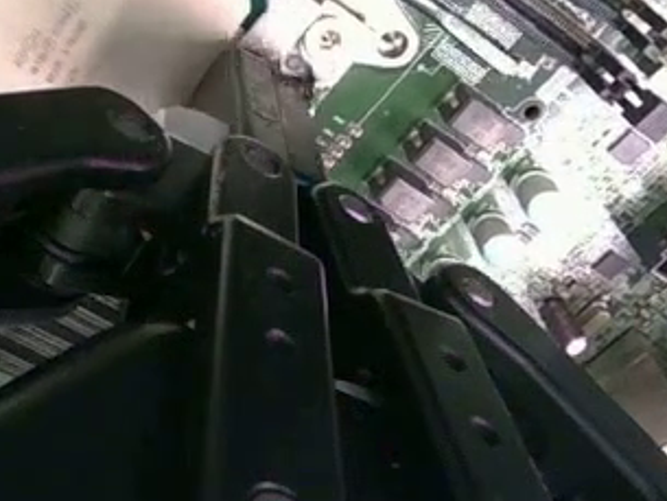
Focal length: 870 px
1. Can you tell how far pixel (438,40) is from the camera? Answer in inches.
6.4 inches
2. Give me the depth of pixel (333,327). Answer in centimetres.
11.4 centimetres
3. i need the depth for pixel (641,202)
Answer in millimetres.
193 millimetres
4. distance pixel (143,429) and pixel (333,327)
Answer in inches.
1.6 inches
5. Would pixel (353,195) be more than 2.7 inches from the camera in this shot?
yes
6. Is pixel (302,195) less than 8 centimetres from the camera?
no
